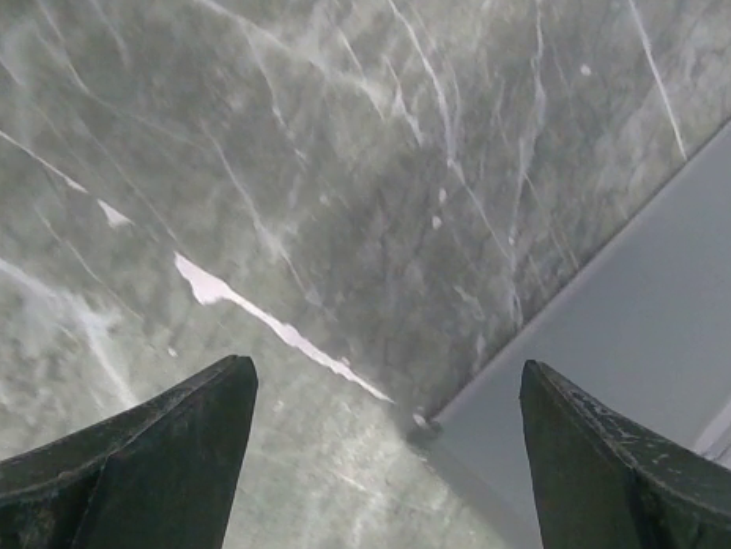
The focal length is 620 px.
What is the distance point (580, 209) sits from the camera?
0.266 meters

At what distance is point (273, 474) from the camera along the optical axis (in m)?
0.240

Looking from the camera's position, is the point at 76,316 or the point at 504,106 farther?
the point at 504,106

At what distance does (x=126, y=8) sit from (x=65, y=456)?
165 mm

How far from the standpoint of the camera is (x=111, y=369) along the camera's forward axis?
8.59 inches

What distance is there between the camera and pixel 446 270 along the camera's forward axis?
25.1 cm

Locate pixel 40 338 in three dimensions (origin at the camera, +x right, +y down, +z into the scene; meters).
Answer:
(-0.108, 0.021, 0.211)

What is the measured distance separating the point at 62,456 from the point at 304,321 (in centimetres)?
14.9

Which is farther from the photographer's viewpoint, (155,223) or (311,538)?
(311,538)

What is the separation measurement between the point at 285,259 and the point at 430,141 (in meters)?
0.073

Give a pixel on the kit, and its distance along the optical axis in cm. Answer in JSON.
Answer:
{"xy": [728, 281], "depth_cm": 20.2}

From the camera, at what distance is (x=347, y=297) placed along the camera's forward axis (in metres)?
0.240

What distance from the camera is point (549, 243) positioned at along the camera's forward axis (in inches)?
10.37

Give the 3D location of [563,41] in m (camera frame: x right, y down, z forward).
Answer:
(0.082, -0.097, 0.254)

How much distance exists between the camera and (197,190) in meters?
0.220

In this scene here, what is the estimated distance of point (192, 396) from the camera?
4.67 inches

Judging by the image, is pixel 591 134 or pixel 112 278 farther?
pixel 591 134

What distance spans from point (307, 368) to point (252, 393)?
0.286 ft
